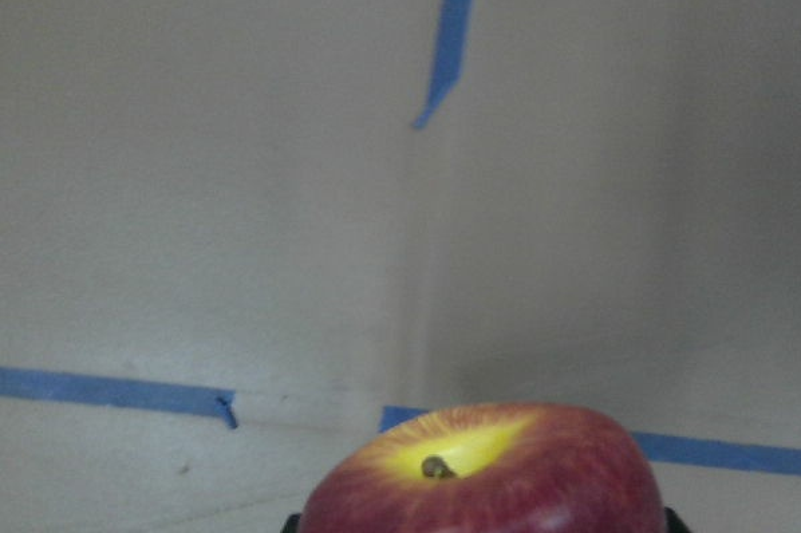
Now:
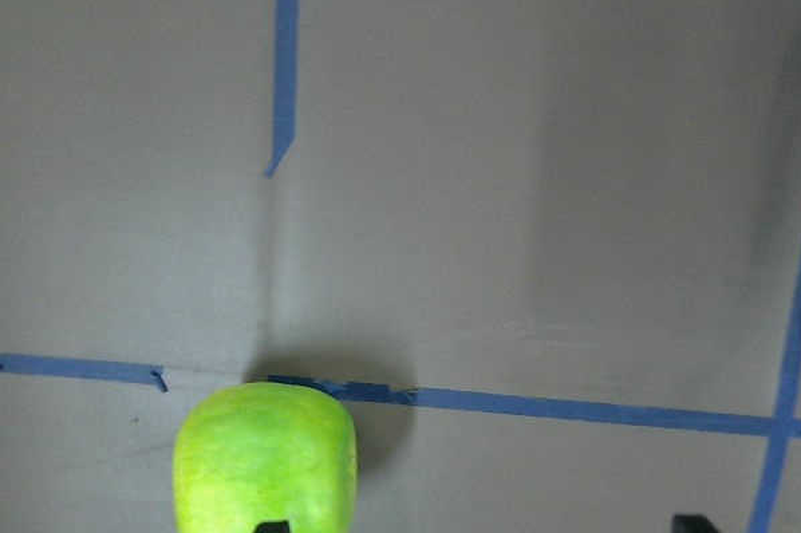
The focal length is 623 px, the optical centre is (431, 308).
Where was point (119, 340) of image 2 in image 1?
[175, 352]
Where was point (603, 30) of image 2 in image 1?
out of view
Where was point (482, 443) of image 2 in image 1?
hidden
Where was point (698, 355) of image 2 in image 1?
out of view
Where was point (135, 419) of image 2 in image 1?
[184, 469]
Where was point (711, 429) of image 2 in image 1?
out of view
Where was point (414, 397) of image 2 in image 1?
hidden
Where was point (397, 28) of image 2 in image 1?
out of view
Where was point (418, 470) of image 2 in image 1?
out of view
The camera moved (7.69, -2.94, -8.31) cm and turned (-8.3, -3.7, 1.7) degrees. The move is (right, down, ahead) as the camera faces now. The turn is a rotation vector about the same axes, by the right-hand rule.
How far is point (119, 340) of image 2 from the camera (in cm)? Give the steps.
Same point in image 1: (175, 352)
Lens distortion: small
With the camera's turn undone = (175, 352) rotated by (8.3, 3.7, -1.7) degrees = (221, 268)
Parallax in x = 221 - 119 = 102 px
Pixels from centre = 221 - 431 = -210 px
Depth = (focal length × move right - pixels from centre × move ahead) / parallax = (623 × 7.69 - (-210) × (-8.31)) / 102 = (4790.87 - 1745.1) / 102 = 3045.77 / 102 = 29.9 cm
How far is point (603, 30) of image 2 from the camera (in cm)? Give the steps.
Same point in image 1: out of view, so can't triangulate
Depth by eye ≈ 26.5 cm
